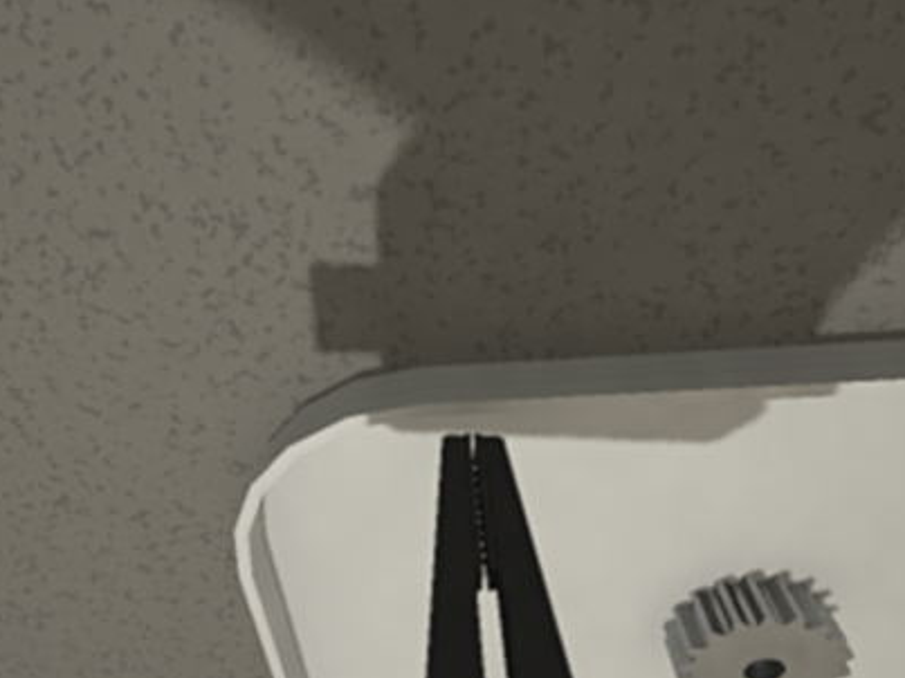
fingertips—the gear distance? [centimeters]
9.6 cm
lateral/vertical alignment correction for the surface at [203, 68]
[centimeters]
left by 5.3 cm, up by 7.6 cm
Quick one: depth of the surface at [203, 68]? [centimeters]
11.2 cm
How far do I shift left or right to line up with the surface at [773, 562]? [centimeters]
right by 8.3 cm
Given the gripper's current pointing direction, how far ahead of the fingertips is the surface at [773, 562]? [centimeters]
0.9 cm
